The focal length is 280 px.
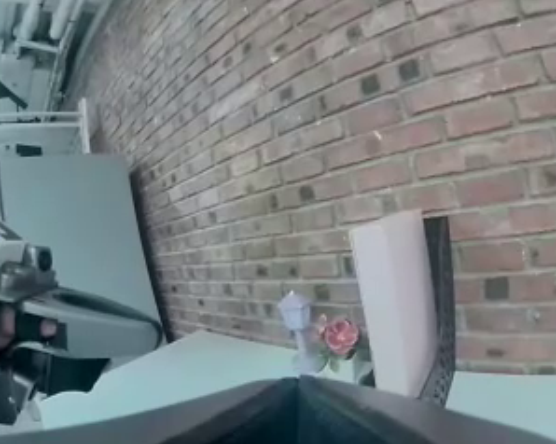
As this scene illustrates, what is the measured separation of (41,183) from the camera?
84.6 centimetres

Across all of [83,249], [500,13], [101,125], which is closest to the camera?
[500,13]

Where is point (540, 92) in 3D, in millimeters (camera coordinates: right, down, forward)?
(401, -212, 317)

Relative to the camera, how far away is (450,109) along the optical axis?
0.42m

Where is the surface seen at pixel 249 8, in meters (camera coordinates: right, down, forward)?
(-0.084, -0.573, 0.664)

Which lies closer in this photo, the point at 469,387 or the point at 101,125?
the point at 469,387

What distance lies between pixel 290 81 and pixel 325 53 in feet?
0.34

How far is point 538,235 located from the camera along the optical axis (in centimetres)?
34.7

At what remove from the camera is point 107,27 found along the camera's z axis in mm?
1334

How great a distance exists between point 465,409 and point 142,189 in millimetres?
1296

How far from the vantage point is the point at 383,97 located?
19.24 inches

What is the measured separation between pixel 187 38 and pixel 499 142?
0.94 m

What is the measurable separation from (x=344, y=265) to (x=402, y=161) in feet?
0.82

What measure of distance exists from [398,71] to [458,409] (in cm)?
59.9

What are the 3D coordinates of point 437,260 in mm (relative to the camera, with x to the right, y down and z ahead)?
(254, 59, 405)

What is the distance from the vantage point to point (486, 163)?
1.284 feet

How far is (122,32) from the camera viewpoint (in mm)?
1192

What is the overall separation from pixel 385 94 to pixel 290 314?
492 millimetres

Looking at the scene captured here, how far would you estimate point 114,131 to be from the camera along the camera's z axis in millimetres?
1326

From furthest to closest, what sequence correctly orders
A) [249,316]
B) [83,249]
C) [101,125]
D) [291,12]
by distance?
[101,125], [83,249], [249,316], [291,12]

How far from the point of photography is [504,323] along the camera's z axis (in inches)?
15.36

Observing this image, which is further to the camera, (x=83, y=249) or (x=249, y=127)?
(x=83, y=249)

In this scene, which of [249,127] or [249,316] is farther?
[249,316]
